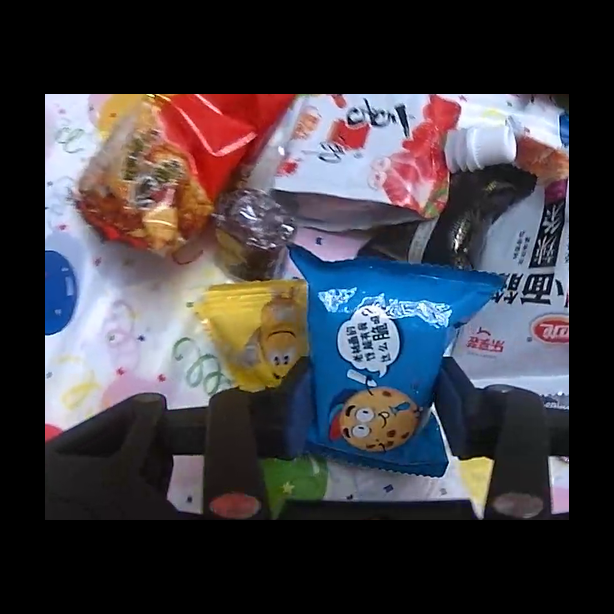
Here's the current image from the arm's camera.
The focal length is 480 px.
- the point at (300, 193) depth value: 19.4 cm
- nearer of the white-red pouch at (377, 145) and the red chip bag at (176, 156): the red chip bag
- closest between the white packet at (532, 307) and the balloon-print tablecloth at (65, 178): the white packet
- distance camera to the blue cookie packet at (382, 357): 13.8 cm
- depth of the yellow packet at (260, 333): 17.4 cm
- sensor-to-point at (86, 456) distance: 8.0 cm
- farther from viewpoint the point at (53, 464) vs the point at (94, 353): the point at (94, 353)
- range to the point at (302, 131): 20.4 cm
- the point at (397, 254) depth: 20.5 cm
